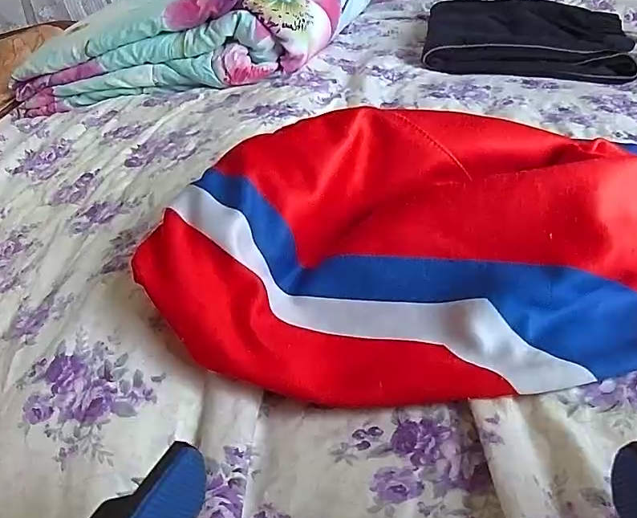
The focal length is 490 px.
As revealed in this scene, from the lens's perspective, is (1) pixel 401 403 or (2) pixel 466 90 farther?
(2) pixel 466 90

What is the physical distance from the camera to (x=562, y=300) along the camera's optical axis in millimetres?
186

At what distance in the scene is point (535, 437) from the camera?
0.486ft

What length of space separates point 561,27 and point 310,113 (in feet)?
1.26

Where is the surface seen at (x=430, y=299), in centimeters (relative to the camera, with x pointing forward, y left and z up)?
(19.9, -4.6, -1.6)

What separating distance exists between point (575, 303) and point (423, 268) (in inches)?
2.64

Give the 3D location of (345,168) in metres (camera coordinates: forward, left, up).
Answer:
(0.230, -0.012, 0.043)

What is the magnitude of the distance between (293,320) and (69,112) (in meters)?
0.49

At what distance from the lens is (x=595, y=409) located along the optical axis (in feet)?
0.50

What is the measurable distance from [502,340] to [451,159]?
97mm

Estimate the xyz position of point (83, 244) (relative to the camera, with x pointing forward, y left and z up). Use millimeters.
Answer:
(290, 151, 12)

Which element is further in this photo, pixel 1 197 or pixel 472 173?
pixel 1 197

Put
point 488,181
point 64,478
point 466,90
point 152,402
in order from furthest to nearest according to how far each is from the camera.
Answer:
point 466,90
point 488,181
point 152,402
point 64,478

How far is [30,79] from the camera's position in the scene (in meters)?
0.59

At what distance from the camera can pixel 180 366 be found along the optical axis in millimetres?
187

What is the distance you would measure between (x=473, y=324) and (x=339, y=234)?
74 mm

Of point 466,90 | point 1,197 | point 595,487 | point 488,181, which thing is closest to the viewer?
point 595,487

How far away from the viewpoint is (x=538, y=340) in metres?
0.18

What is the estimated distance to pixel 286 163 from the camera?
8.67 inches

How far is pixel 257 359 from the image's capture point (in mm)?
174

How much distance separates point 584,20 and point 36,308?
665 mm

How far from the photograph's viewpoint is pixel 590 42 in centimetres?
48.7

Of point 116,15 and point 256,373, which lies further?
point 116,15
